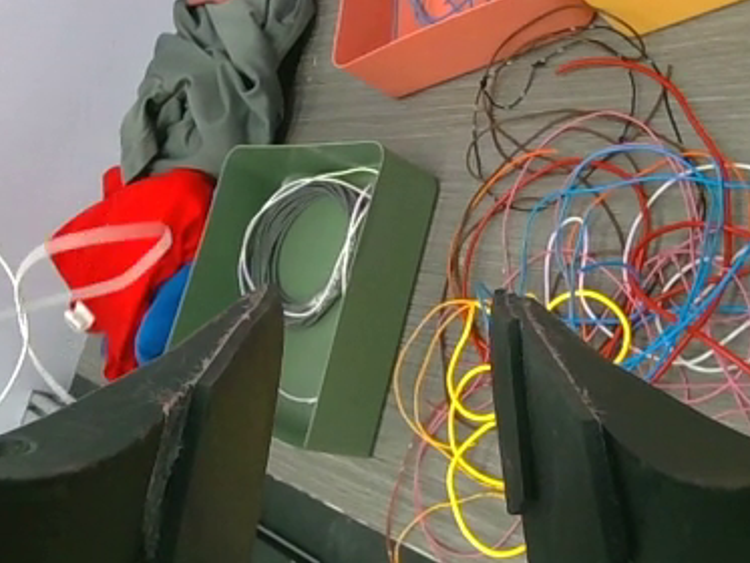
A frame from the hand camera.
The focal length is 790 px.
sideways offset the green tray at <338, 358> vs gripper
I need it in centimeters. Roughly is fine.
4 centimeters left

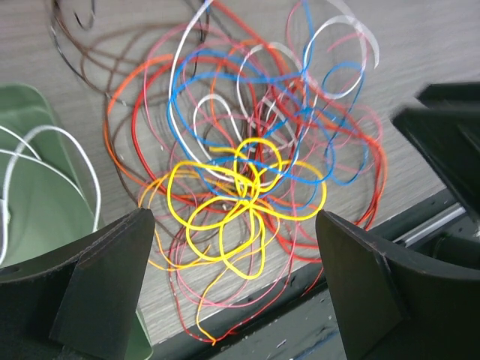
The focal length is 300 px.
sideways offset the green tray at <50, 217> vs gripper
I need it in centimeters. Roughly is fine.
15 centimeters left

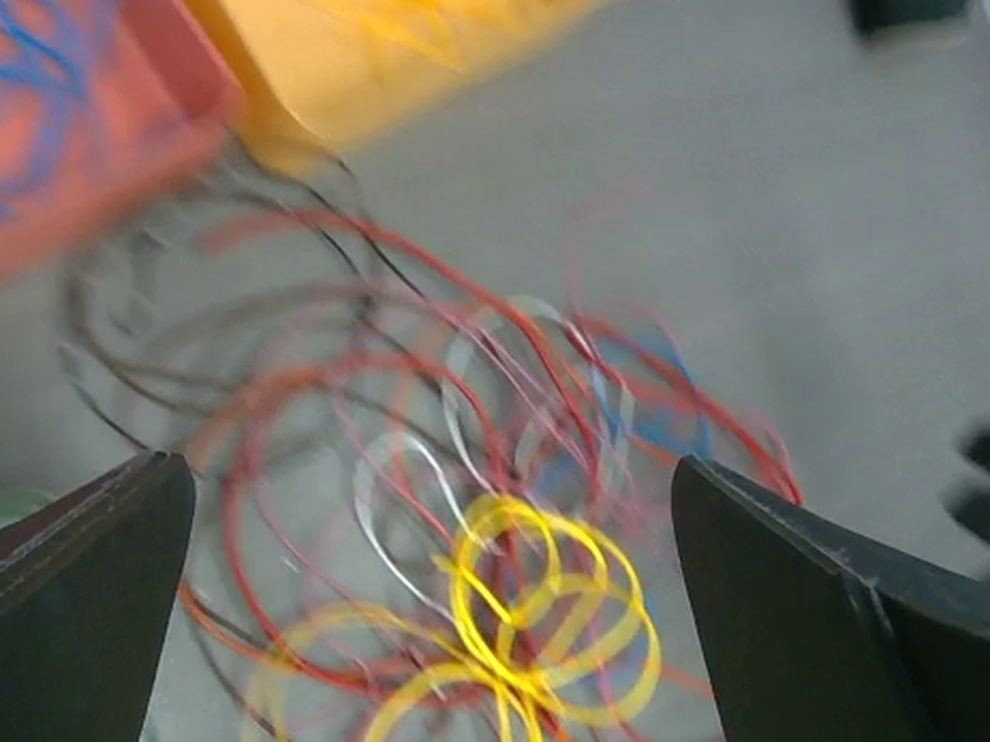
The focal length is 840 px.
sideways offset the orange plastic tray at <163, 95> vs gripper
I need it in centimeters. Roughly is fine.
11 centimeters left

